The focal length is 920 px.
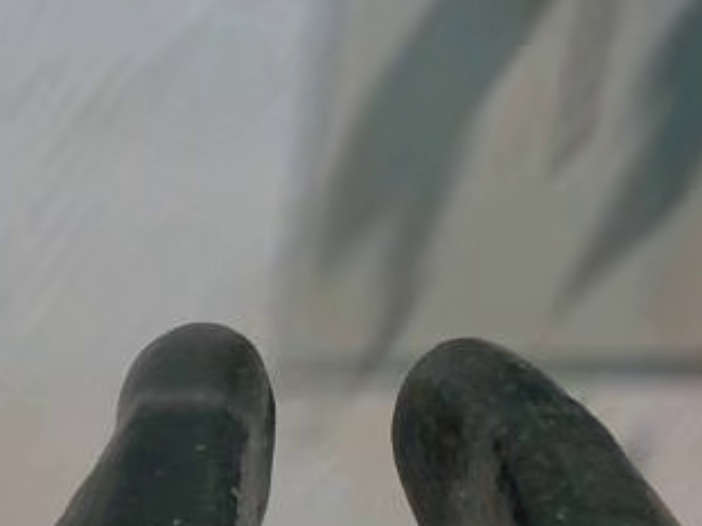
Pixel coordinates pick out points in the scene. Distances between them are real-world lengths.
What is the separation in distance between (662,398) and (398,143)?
0.118 m

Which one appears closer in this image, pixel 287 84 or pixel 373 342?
pixel 287 84

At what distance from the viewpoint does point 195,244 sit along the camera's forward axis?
200 millimetres

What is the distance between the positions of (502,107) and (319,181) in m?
0.044

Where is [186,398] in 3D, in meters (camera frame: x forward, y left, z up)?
(0.079, 0.014, -0.012)

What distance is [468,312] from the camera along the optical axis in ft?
0.757

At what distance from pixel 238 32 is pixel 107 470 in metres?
0.129

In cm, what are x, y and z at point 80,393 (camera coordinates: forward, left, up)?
(20.5, 6.2, -3.0)

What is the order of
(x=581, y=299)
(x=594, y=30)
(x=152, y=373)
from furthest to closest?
(x=581, y=299) → (x=594, y=30) → (x=152, y=373)

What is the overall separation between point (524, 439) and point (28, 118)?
0.444 ft

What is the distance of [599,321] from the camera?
24.6 cm

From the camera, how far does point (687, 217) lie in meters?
0.242

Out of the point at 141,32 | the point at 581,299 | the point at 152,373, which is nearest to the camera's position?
the point at 152,373

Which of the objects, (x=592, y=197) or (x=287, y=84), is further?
(x=592, y=197)

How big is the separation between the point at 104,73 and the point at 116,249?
3.8 cm

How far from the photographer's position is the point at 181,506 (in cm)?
6.5

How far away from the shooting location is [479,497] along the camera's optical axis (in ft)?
0.255

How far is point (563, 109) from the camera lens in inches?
8.48

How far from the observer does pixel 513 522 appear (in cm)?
6.9

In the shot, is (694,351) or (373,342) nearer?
(373,342)

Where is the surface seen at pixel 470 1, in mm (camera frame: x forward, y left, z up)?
(197, -25, 55)

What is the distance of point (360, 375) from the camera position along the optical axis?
0.747 ft
